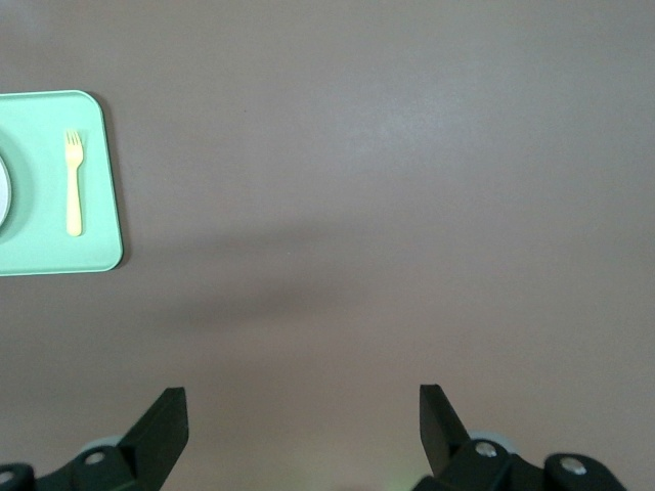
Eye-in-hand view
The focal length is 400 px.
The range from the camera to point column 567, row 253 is 23 inches.
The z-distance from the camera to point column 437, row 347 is 25 inches.
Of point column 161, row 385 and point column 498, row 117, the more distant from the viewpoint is point column 161, row 385.
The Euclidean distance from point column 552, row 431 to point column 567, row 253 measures 12 inches.
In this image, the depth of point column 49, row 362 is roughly 26 inches.
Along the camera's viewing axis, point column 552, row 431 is 26 inches out.
